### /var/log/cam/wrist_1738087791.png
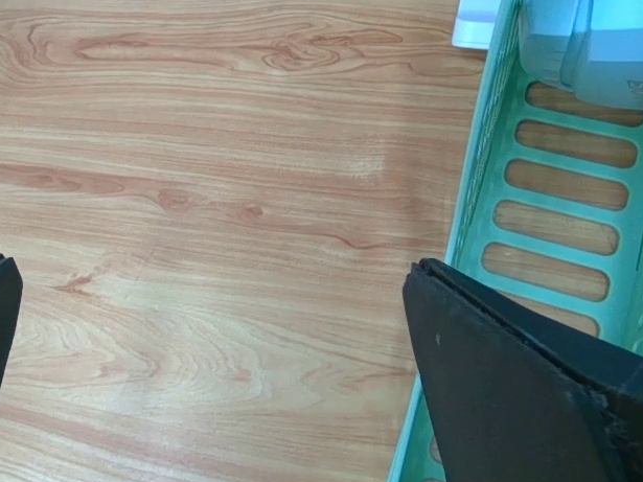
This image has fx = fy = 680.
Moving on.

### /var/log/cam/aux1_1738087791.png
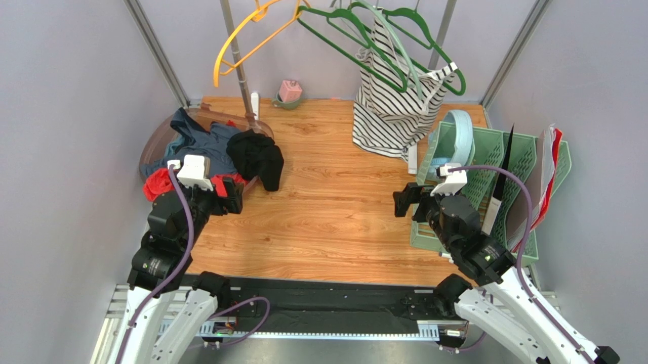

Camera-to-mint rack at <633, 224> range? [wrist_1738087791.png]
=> About 0.355 metres
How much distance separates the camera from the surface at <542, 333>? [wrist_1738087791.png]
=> About 0.104 metres
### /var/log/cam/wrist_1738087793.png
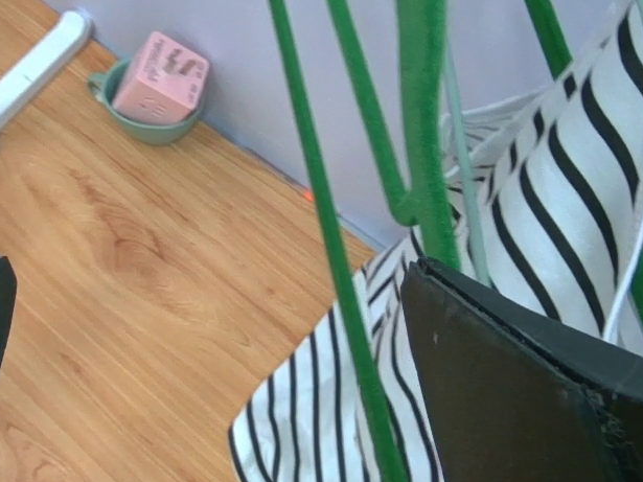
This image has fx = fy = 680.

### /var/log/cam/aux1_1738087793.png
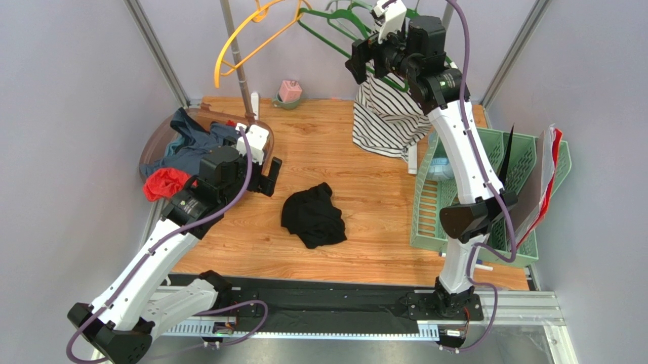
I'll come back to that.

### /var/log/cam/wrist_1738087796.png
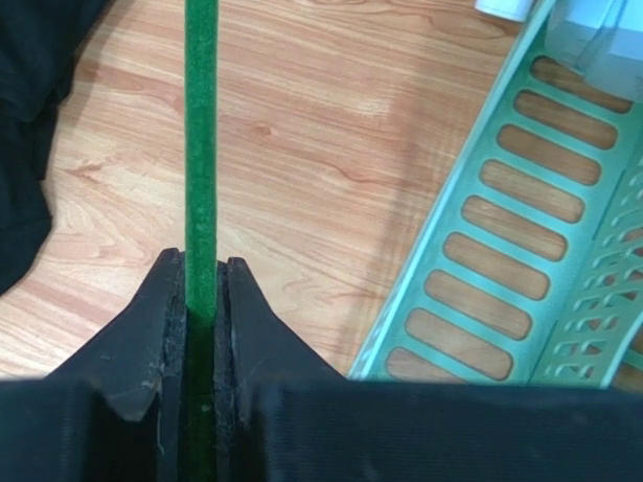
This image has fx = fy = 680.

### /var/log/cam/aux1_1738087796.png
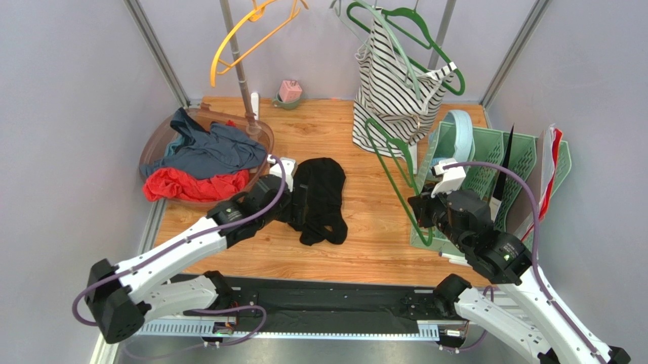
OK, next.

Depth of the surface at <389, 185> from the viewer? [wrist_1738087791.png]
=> About 0.377 metres
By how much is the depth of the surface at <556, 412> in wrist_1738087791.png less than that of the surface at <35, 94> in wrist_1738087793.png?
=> 0.551 metres
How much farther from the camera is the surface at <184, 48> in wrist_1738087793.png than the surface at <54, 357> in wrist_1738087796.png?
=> 0.209 metres
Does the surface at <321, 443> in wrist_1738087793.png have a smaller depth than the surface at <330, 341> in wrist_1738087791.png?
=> No
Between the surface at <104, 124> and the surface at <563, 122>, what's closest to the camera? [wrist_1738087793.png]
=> The surface at <563, 122>
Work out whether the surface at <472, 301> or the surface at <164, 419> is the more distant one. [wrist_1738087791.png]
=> The surface at <164, 419>
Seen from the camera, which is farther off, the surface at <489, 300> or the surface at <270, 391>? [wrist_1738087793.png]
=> The surface at <270, 391>
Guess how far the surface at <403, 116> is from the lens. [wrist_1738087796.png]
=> About 0.406 metres
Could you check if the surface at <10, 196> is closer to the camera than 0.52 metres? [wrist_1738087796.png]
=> Yes
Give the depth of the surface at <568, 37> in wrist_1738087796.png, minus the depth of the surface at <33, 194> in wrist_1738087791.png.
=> -0.146 metres
